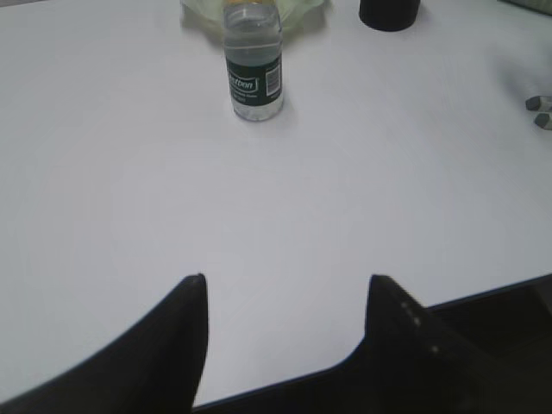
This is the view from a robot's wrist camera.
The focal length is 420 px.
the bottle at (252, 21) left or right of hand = left
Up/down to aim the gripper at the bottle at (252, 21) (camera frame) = up
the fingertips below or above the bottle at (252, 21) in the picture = below
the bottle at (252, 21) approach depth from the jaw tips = 31.5 centimetres
